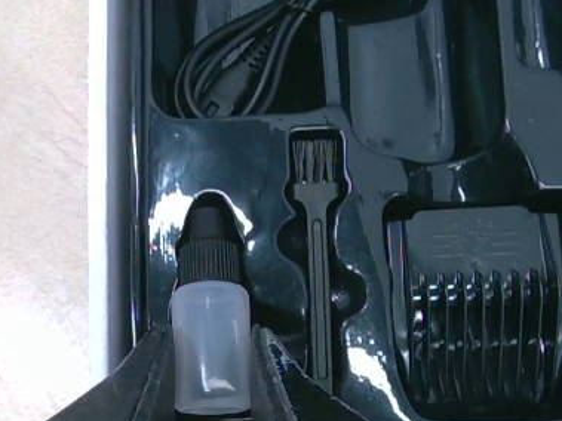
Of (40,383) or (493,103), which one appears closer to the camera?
(493,103)

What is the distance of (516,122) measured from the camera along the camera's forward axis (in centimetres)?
17.2

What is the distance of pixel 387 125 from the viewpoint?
208mm

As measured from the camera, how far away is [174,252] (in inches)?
6.38

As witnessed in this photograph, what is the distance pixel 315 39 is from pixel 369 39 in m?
0.023

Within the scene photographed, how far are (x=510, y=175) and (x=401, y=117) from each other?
4.9 cm

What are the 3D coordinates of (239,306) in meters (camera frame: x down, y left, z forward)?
(0.025, 0.011, 0.152)

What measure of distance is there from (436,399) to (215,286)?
6.7cm

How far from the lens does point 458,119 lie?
201mm

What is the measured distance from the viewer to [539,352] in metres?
0.163

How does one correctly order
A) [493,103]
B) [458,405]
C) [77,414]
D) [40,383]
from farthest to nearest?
[40,383], [493,103], [458,405], [77,414]

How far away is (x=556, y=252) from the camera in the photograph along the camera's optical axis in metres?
0.168

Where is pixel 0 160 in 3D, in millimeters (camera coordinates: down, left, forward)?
(-20, 112, 226)

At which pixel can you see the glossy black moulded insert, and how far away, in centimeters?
(355, 277), 16.3 centimeters

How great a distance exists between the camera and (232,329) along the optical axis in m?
0.150

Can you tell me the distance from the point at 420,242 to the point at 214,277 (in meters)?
0.059

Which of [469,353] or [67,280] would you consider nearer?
[469,353]

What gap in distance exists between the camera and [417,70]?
0.213 m
